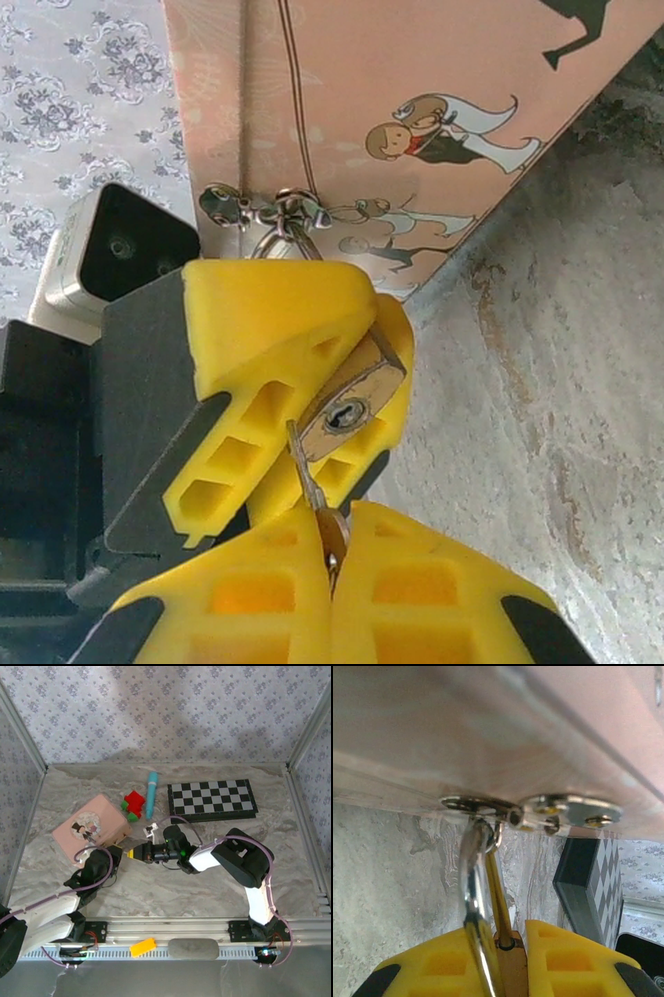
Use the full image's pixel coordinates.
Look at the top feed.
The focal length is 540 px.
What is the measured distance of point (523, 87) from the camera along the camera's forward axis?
0.367ft

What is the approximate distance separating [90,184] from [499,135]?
1.525ft

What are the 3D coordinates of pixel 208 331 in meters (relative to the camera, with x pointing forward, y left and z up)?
(0.103, 0.024, 0.000)

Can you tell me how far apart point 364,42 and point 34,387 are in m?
0.107

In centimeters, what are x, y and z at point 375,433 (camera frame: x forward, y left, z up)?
(13.1, -1.0, -2.5)

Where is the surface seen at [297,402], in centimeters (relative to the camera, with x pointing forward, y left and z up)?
(10.9, 0.7, -1.4)

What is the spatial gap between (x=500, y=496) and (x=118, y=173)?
45.5 cm

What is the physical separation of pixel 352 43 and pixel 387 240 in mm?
76

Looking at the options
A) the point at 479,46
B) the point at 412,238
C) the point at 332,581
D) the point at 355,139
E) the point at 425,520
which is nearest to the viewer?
the point at 332,581

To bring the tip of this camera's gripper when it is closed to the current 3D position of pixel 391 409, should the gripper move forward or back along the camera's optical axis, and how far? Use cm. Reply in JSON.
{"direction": "forward", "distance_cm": 3.5}

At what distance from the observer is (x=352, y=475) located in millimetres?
133

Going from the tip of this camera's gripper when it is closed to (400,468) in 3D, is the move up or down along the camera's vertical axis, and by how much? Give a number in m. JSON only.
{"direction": "down", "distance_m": 0.028}

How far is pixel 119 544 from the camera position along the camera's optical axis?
0.337 feet

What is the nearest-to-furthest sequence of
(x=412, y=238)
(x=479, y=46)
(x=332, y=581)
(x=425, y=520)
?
1. (x=332, y=581)
2. (x=479, y=46)
3. (x=412, y=238)
4. (x=425, y=520)

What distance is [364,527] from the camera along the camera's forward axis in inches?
3.21

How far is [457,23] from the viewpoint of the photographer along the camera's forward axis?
0.097 m

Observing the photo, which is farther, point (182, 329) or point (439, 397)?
point (439, 397)

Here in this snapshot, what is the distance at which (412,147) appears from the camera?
0.424 ft

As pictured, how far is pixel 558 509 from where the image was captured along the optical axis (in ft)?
0.519

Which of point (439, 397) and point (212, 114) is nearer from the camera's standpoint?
point (212, 114)

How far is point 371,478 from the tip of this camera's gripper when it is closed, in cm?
4.7

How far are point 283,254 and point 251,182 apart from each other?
2.3 cm

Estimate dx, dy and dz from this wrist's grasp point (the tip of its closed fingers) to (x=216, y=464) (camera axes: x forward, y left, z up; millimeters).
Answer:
(14, 23, 9)

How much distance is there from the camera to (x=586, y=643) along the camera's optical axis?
0.469 feet

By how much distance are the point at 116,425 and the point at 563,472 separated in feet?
0.407

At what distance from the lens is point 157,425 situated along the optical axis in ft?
0.335
